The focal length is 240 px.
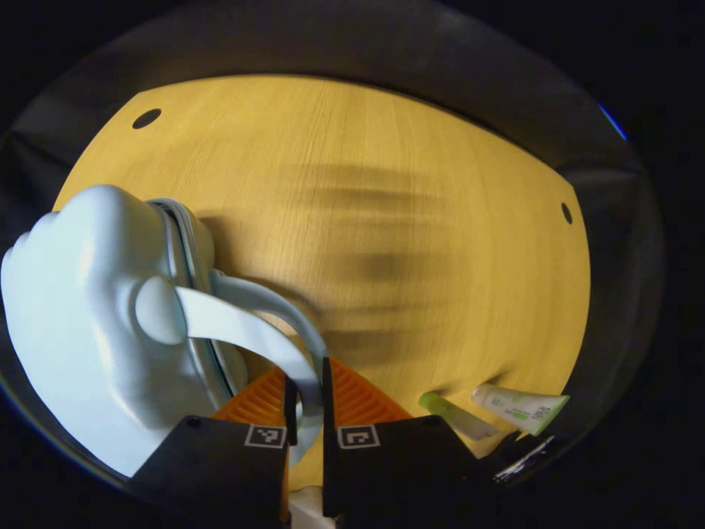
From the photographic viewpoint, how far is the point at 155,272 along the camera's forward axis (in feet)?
0.27

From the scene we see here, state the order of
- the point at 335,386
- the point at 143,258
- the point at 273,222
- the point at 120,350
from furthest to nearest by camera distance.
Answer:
1. the point at 273,222
2. the point at 335,386
3. the point at 143,258
4. the point at 120,350

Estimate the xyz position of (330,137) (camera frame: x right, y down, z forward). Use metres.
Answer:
(-0.020, -0.176, 0.249)

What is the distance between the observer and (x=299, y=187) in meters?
0.23

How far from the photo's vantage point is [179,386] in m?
0.08

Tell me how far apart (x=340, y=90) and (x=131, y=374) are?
17.26 inches

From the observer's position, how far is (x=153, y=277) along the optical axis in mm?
78

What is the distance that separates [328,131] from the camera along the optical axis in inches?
9.86

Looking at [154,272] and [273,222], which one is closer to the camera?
[154,272]

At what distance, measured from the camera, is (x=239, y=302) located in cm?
15.4

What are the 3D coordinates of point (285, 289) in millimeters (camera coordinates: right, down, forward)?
(-63, 27, 212)

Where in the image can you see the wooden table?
(393,220)

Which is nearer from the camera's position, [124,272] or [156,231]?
[124,272]

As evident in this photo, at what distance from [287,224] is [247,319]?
147 millimetres

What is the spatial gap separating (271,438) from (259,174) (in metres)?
0.26

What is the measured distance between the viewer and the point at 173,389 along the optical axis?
75 mm

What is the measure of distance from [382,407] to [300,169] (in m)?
0.25

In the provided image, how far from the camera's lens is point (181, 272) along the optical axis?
0.330ft

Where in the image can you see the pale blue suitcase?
[86,323]
